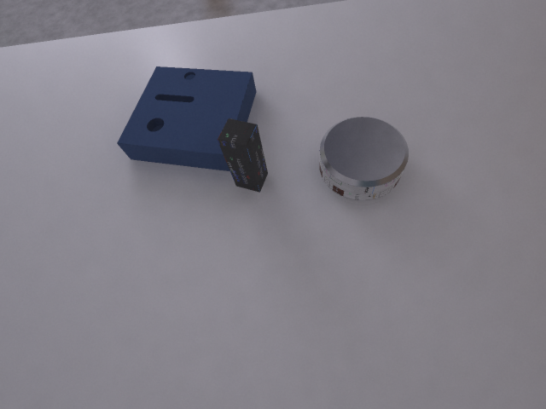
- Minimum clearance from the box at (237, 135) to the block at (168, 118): 1.2 centimetres
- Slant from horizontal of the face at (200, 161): 90 deg
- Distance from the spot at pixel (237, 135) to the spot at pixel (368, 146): 12.9 centimetres
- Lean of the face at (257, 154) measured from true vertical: 0 deg
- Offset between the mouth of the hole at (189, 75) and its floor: 0.4 centimetres
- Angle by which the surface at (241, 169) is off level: 90 deg
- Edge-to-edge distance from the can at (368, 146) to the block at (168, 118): 9.4 centimetres
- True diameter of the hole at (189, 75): 1.4 centimetres
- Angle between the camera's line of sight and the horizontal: 62 deg
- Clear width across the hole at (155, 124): 2.0 centimetres
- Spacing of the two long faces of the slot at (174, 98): 0.9 centimetres
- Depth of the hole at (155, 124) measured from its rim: 1.2 centimetres
